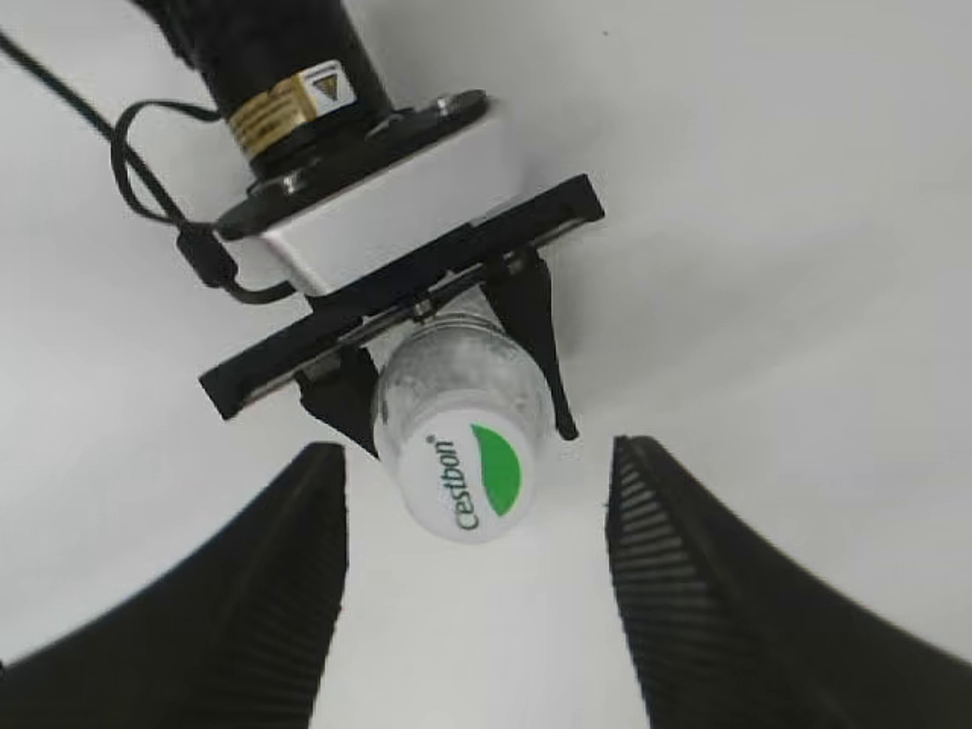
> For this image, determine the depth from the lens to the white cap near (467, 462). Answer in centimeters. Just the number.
15.2
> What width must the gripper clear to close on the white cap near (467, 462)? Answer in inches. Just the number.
1.1
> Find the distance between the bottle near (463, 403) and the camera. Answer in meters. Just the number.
0.156
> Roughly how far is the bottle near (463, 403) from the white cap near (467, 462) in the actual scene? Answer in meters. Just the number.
0.012
